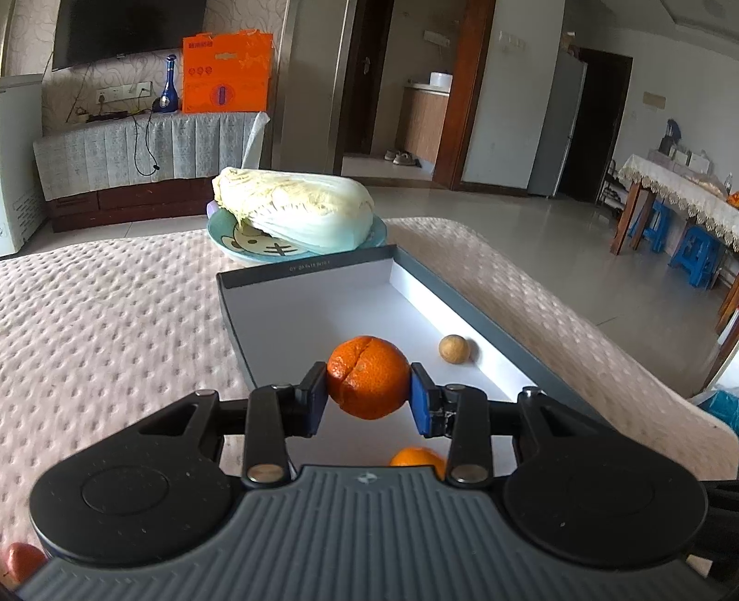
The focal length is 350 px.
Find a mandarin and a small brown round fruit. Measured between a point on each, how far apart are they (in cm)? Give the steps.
Mandarin: pixel (368, 384), depth ≈ 13.3 cm
Small brown round fruit: pixel (454, 349), depth ≈ 25.4 cm
Gap across the image ≈ 6.6 cm
Depth gap = 25.4 − 13.3 = 12.1 cm
Distance = √(gap across the image² + depth gap²) = √(6.6² + 12.1²) = 13.8 cm
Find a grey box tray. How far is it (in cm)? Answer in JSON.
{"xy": [305, 268], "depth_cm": 29.3}
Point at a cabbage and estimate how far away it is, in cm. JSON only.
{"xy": [296, 208], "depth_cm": 34.0}
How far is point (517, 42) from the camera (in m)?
1.97
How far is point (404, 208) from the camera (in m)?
2.11
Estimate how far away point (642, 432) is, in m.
0.21
